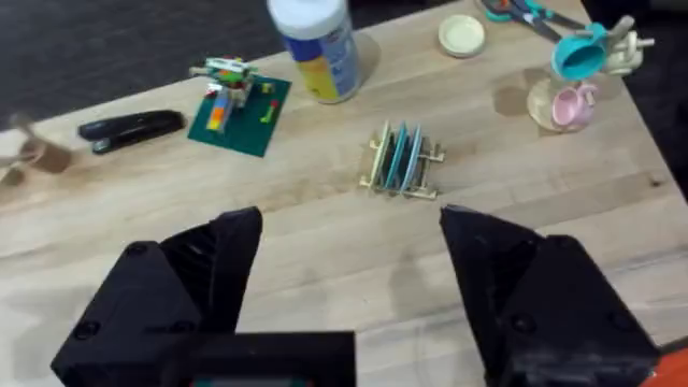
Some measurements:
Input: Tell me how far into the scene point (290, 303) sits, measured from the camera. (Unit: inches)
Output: 24.9 inches
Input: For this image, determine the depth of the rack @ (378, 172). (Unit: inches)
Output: 23.6 inches
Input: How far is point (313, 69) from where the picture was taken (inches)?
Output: 24.2 inches
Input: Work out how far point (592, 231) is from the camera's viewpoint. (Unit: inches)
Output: 23.7 inches
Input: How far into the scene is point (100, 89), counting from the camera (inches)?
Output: 74.4 inches
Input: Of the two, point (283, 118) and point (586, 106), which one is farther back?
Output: point (283, 118)
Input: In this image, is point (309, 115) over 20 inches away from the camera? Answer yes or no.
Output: yes
